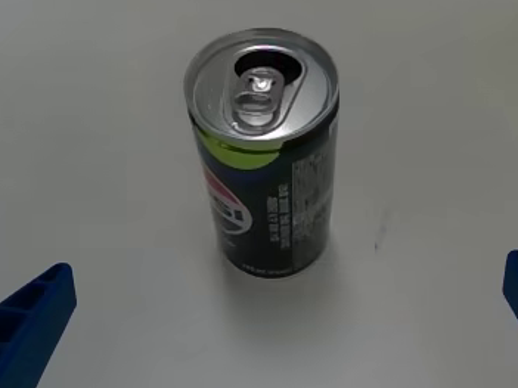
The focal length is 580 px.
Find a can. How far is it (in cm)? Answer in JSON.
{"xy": [263, 124], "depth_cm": 18.2}
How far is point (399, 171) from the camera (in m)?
0.288
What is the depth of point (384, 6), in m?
0.372
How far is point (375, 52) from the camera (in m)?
0.344
